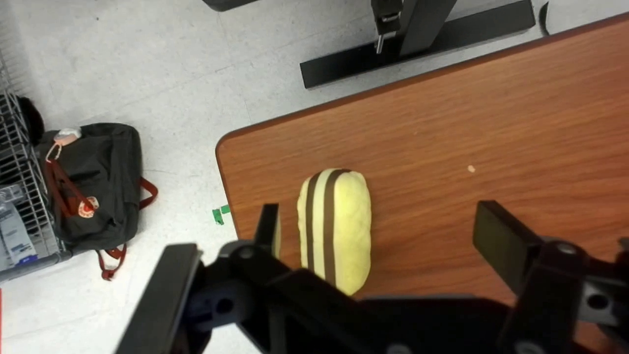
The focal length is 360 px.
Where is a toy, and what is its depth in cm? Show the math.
Pixel: (339, 226)
Opposite edges: (299, 232), (370, 232)
Size in the image = 370 − 299 = 71 px
Real size ≈ 5.0 cm
Depth = focal length × real size / size in the image = 360 × 5.0 / 71 = 25.4 cm
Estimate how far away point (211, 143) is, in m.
1.025
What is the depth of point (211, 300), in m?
0.111
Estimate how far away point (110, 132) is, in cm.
103.0
